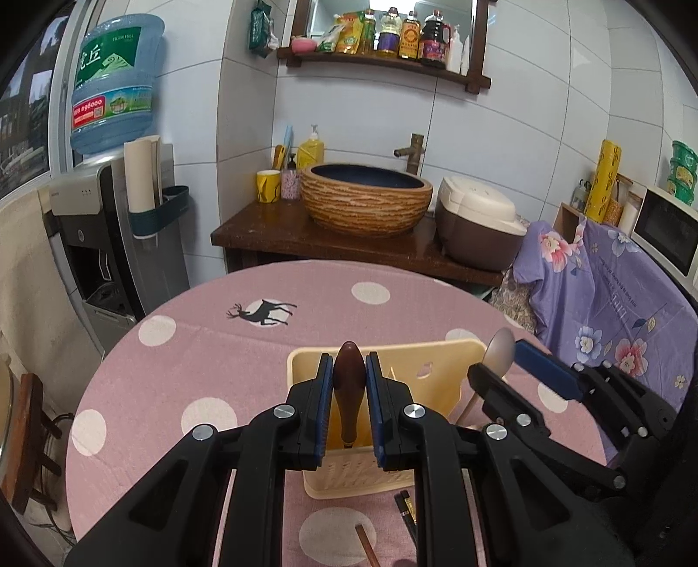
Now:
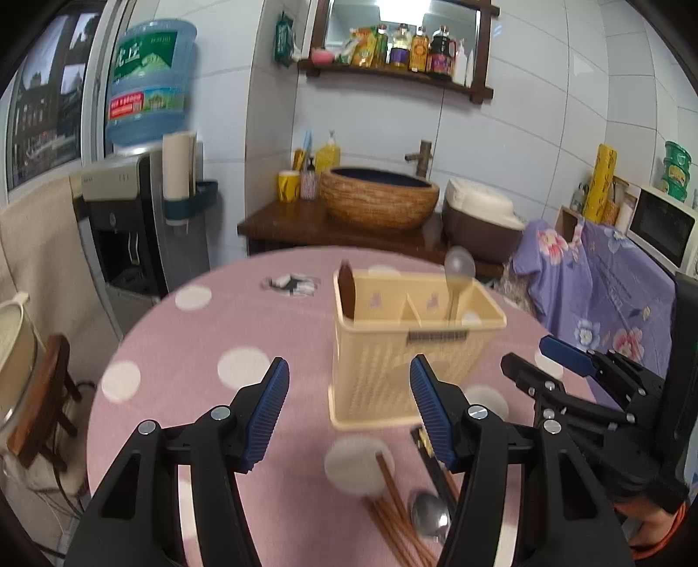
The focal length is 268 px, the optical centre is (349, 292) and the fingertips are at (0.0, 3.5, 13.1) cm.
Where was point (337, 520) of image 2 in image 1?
out of view
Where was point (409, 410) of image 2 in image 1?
[393, 477]
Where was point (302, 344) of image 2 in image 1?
[272, 391]
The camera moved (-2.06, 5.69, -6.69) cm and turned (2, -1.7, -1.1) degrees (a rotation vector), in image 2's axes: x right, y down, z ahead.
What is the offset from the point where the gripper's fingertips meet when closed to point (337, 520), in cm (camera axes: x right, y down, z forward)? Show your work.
In image 1: out of view, so can't triangulate
Estimated depth ≈ 17.5 cm
Right of the camera ≈ -1.1 cm
Down from the camera ≈ 20.4 cm
Offset = (right, down, depth) − fingertips = (-1.1, 20.4, 17.5) − (0.0, 3.5, 13.1) = (-1.1, 16.9, 4.4) cm
Is that point where the fingertips would close? no
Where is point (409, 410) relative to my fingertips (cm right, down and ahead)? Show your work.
In image 1: (393, 477)
Lens distortion: too large to triangulate
Estimated depth ≈ 26.0 cm
Right of the camera ≈ 6.4 cm
Down from the camera ≈ 12.5 cm
Offset = (right, down, depth) − fingertips = (6.4, 12.5, 26.0) − (0.0, 3.5, 13.1) = (6.4, 9.0, 12.9) cm
Is that point where the fingertips would close? no
